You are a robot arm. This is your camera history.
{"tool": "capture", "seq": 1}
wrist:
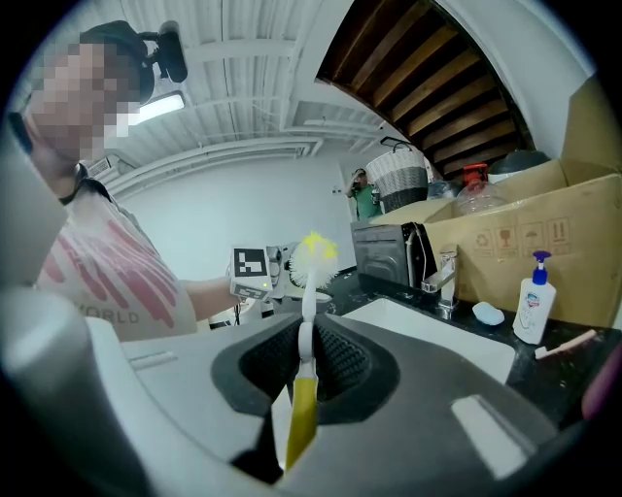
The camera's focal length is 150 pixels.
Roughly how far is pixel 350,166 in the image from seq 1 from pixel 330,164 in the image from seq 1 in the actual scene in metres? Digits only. 0.43
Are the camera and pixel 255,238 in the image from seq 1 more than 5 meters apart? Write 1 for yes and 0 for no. 0
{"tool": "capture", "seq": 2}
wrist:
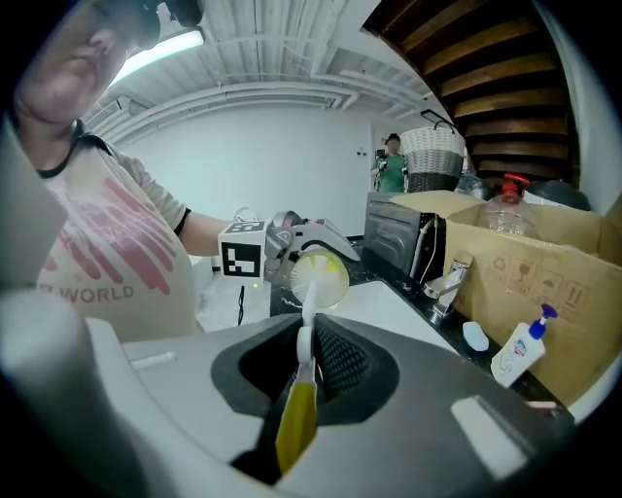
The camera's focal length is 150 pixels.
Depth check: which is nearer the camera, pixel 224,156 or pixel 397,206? pixel 397,206
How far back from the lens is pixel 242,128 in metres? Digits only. 1.64
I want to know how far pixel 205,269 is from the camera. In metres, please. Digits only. 1.80
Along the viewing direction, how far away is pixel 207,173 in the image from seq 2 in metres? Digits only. 1.74
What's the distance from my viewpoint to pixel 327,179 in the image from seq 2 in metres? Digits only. 2.08
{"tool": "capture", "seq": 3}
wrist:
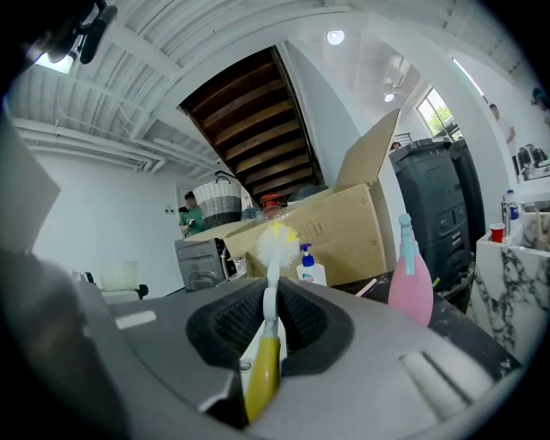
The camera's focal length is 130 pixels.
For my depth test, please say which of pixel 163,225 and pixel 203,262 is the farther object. pixel 163,225
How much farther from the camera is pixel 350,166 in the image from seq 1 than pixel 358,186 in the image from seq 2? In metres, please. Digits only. 0.33
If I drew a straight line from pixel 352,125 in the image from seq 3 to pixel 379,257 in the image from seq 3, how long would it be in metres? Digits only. 0.64
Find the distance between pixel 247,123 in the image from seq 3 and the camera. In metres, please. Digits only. 1.43
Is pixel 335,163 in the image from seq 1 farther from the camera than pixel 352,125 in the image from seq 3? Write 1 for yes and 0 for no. 1
